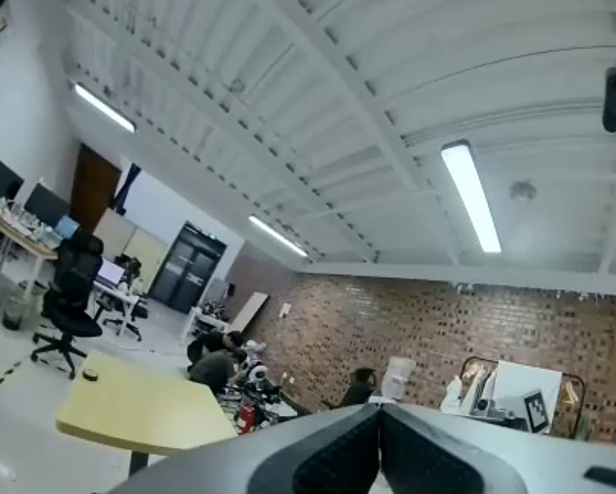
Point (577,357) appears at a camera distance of 1.0 m.
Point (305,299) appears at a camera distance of 4.6 m.
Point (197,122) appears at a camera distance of 3.0 m.
